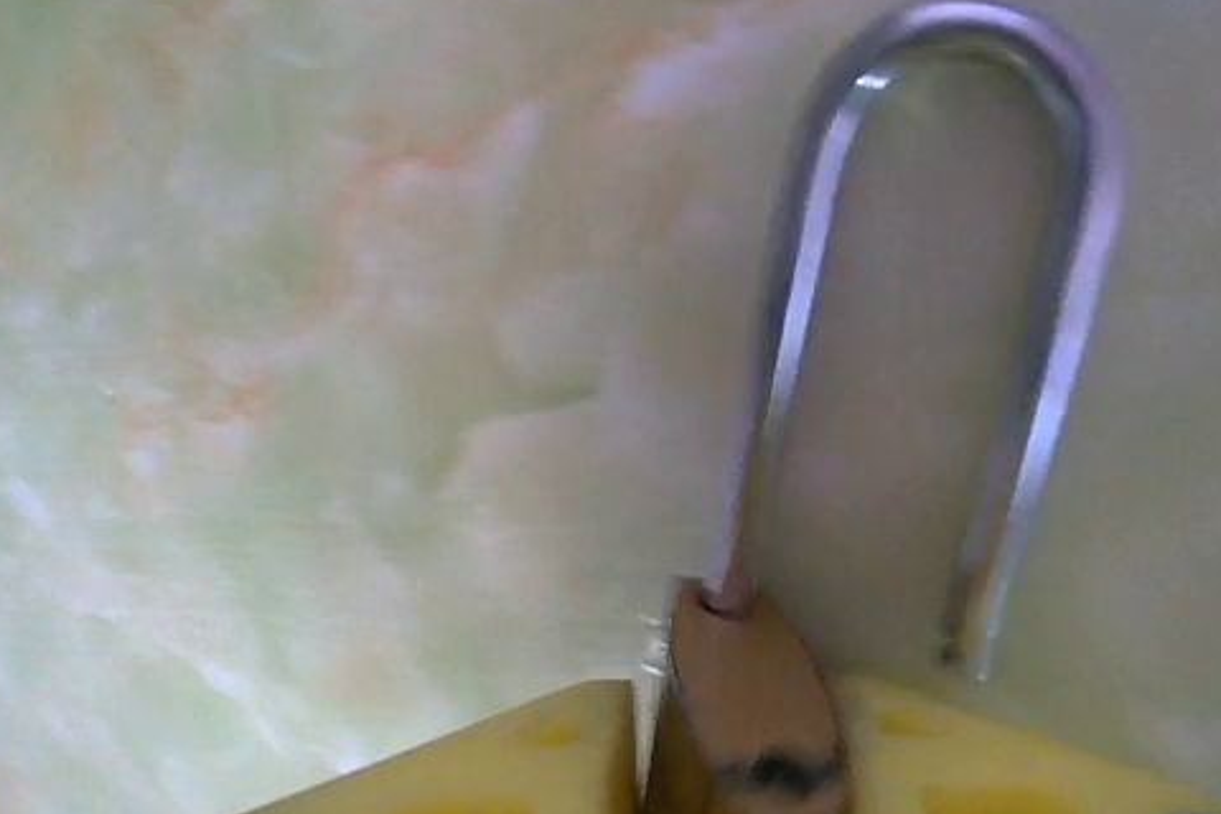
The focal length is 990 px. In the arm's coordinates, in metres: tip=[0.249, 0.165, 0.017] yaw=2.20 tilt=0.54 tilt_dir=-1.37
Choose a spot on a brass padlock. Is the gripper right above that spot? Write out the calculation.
Brass padlock: at (746, 744)
Spot straight below the gripper: (728, 722)
Offset right in the image: about 0.009 m
Offset up in the image: about 0.009 m, ignoring height (the point only appears below the landing spot because of the viewpoint)
Image right, in the arm's axes = (cos(yaw), sin(yaw)) = (cos(2.20), sin(2.20)) = (-0.589, 0.808)
Image up, in the arm's axes = (-sin(yaw), cos(yaw)) = (-0.808, -0.589)
Move = offset right * image right + offset up * image up = 0.009 * (-0.589, 0.808) + 0.009 * (-0.808, -0.589) = (-0.013, 0.002) m
New position = tip + move = (0.249, 0.165) + (-0.013, 0.002) = (0.236, 0.167) m
Distance to move = sqrt((-0.013)^2 + 0.002^2) = 0.013 m
Lined up (within 0.02 m)? 0.013 < 0.02, so yes
